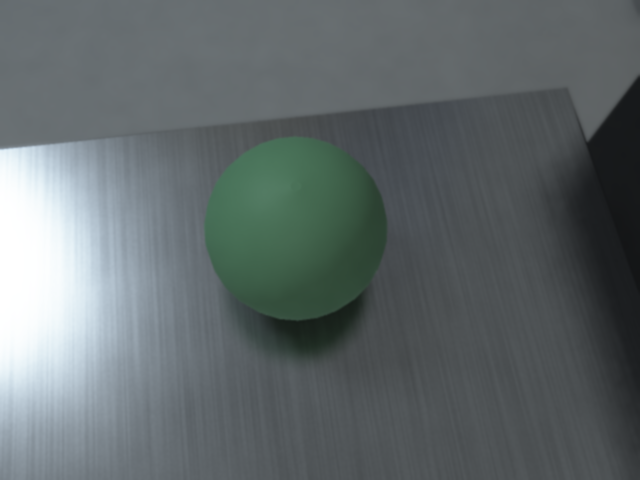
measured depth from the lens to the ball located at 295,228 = 0.18 metres.
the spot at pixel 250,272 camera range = 0.18 metres.
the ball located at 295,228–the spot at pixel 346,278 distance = 0.02 metres.
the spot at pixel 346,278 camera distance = 0.19 metres.
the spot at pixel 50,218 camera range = 0.23 metres.
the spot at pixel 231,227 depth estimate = 0.18 metres.
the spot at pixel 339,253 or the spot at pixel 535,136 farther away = The spot at pixel 535,136.
